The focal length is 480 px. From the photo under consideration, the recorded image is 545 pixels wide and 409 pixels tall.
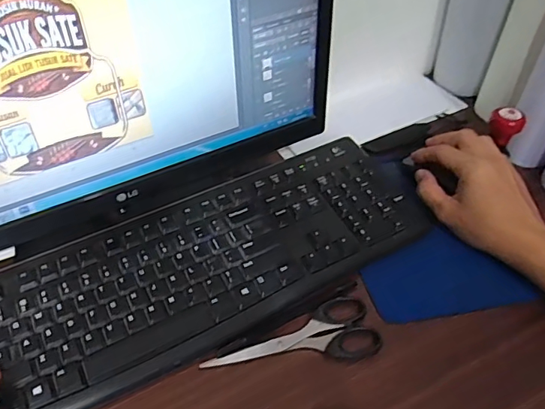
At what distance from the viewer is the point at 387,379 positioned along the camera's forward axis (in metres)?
0.408

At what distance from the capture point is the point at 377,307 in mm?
463

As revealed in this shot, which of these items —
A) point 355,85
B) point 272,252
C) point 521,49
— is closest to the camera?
point 272,252

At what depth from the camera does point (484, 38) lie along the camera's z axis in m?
0.634

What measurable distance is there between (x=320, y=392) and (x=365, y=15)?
583mm

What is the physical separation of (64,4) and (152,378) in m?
0.298

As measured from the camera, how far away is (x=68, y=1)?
309 mm

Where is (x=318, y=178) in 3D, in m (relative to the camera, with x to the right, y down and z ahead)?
(0.050, -0.029, 0.534)

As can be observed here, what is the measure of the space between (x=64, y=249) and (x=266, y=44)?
10.68 inches

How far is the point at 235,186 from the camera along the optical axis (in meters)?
0.514

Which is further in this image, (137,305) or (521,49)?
(521,49)

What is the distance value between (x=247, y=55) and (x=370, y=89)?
43.3 centimetres

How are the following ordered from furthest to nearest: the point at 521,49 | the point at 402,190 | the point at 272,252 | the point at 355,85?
the point at 355,85 → the point at 521,49 → the point at 402,190 → the point at 272,252

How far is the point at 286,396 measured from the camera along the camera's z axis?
393 millimetres

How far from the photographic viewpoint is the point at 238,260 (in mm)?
460

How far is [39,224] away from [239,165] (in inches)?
9.50

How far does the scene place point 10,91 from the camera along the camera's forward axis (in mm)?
325

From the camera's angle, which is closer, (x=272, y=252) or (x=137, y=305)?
(x=137, y=305)

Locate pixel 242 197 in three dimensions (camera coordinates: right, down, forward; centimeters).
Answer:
(-3.2, -0.8, 50.8)

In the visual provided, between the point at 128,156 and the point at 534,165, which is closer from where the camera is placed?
the point at 128,156

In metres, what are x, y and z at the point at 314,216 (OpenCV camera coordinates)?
(0.043, 0.012, 0.502)

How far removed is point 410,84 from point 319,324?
0.458 m

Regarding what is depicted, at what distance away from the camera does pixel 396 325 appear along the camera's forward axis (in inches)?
17.63
